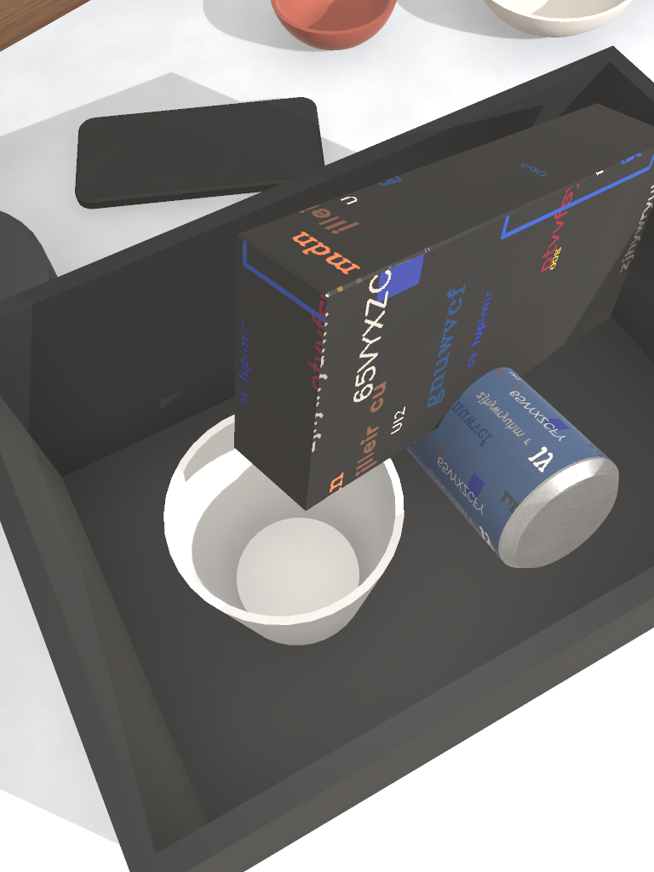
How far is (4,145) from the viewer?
0.505m

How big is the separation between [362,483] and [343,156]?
0.249 meters

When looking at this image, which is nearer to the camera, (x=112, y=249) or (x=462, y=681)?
(x=462, y=681)

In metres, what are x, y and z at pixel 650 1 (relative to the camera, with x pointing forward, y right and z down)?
(0.548, 0.217, -0.292)

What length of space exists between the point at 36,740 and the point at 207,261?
209 millimetres

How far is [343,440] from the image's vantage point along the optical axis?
0.263 metres

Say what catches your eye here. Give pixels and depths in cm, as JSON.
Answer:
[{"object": "phone", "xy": [196, 152], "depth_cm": 48.5}, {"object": "box", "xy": [428, 292], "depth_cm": 24.8}]

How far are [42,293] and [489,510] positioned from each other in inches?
7.05

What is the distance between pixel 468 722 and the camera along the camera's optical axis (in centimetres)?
27.0

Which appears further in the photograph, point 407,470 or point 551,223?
point 407,470

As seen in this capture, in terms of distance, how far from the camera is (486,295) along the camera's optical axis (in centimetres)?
27.5

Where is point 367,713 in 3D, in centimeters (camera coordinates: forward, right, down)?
(33.6, 1.7, 11.4)

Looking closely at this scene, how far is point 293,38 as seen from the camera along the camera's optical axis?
543 mm

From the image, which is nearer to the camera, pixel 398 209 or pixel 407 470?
pixel 398 209

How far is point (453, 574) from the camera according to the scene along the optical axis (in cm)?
36.3

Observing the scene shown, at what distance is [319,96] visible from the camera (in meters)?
0.516

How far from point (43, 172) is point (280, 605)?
0.310 m

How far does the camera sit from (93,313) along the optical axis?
1.028ft
